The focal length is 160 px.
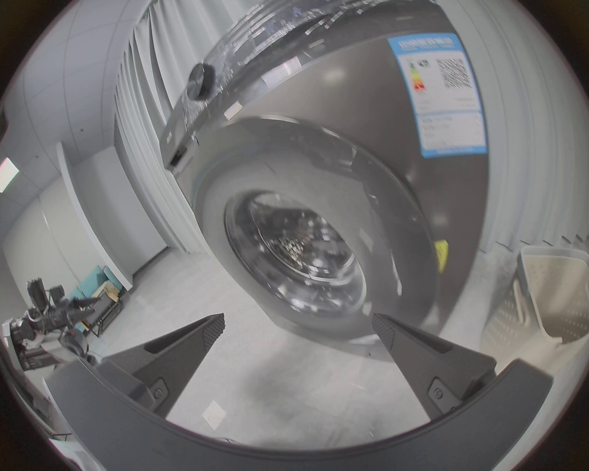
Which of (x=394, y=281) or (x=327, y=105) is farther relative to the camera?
(x=394, y=281)

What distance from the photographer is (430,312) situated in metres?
0.202

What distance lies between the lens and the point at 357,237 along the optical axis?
0.692ft

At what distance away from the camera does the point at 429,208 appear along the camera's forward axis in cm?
13.7

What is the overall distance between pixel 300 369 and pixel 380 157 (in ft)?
2.262

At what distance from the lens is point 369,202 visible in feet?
0.581

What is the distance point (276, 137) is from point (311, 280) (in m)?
0.358

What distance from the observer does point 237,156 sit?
231 millimetres

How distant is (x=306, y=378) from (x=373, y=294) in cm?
47.2

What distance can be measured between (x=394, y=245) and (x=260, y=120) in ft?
0.766

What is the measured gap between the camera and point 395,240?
0.599 feet

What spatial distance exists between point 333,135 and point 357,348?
560mm

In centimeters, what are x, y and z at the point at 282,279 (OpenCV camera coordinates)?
(-3.3, 12.7, 44.3)

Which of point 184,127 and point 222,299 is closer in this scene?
point 184,127

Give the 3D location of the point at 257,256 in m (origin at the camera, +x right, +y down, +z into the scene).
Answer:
(-0.103, 0.058, 0.431)

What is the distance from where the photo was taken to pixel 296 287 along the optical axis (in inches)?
16.95

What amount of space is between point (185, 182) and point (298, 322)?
53.1 cm

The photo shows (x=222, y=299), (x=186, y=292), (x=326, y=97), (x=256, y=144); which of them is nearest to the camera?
(x=326, y=97)

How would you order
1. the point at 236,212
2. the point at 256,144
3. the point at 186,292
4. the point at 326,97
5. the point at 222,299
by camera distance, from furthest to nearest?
the point at 186,292 > the point at 222,299 > the point at 236,212 > the point at 256,144 > the point at 326,97

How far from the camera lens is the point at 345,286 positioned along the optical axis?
1.133 feet

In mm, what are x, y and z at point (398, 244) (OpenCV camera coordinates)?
(133, 12, 182)

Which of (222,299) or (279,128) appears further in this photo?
(222,299)

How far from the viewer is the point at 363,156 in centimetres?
14.8
